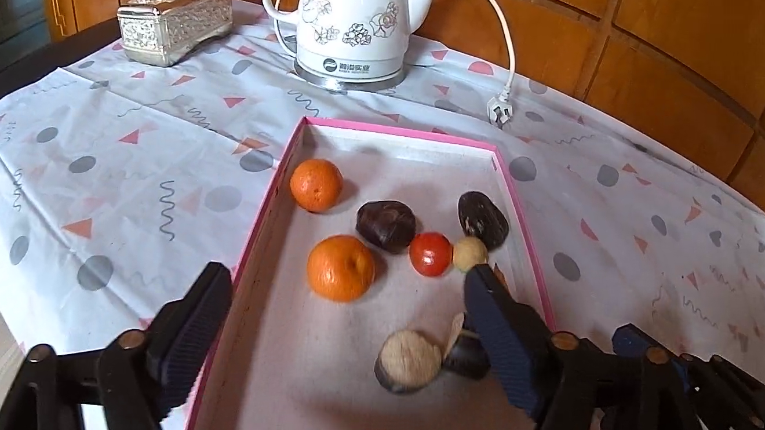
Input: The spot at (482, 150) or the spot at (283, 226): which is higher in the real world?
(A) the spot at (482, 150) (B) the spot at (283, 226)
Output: (A)
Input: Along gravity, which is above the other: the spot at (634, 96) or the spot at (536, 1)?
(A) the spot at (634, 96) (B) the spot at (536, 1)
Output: (B)
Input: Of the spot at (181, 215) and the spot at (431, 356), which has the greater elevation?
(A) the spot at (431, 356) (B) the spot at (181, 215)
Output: (A)
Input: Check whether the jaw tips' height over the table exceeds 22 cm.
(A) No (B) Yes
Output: (A)
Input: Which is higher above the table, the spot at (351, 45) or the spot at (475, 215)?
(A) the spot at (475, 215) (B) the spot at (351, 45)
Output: (B)
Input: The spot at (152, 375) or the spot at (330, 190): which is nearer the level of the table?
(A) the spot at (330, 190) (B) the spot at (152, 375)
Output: (A)
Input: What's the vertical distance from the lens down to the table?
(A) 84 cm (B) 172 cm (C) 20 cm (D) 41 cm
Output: (C)
